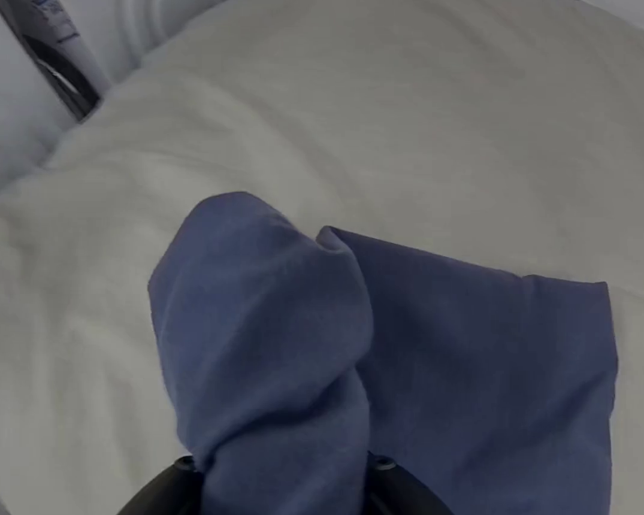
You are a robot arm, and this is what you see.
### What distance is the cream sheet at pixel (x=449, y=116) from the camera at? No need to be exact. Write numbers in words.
two hundred fifty-two millimetres

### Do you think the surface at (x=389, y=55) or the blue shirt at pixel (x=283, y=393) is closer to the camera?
the blue shirt at pixel (x=283, y=393)

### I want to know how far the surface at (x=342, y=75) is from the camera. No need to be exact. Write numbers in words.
three hundred millimetres

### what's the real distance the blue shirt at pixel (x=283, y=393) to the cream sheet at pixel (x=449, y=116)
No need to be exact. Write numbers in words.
two hundred fifty-three millimetres

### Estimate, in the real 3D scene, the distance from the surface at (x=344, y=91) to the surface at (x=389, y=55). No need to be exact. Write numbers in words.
eighty-five millimetres

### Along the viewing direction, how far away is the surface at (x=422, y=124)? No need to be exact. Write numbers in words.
two hundred fifty millimetres

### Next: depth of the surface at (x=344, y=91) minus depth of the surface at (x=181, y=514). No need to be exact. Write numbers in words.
two hundred twenty-one millimetres

